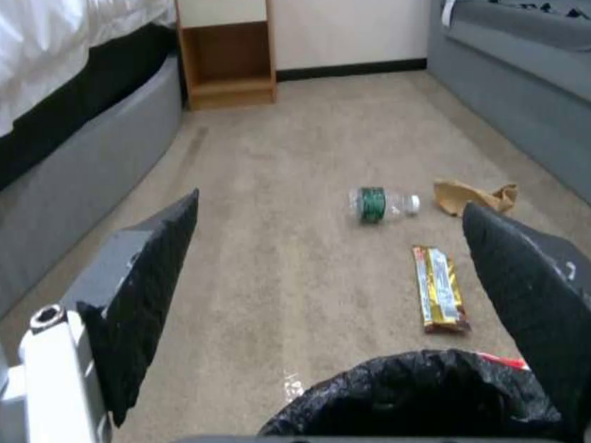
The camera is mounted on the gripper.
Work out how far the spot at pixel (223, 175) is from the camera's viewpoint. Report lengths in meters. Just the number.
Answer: 1.082
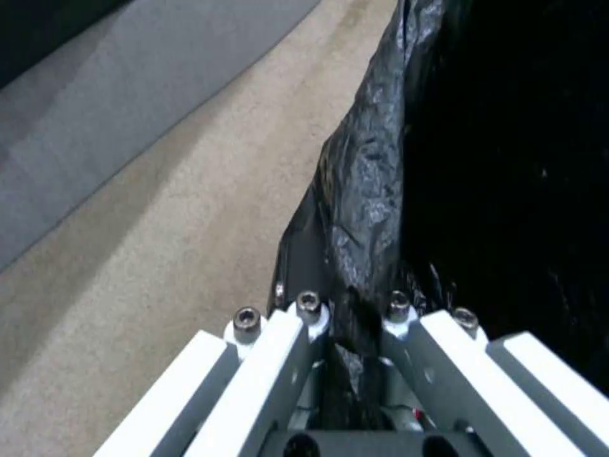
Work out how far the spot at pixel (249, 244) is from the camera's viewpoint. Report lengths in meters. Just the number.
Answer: 0.463
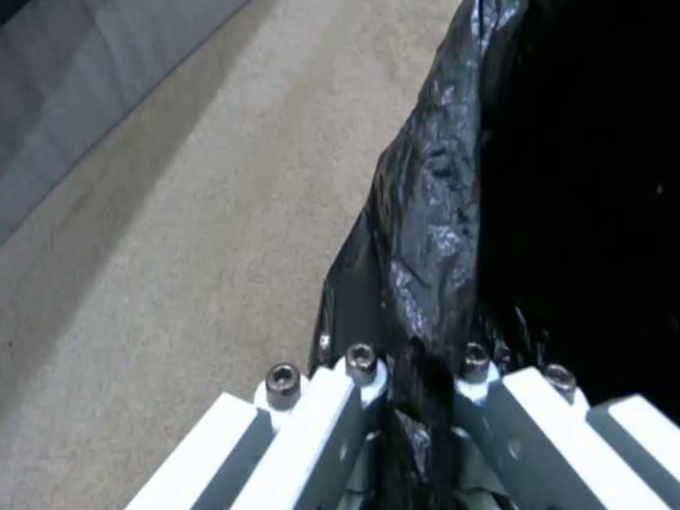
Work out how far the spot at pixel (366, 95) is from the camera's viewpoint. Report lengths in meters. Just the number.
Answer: 0.605
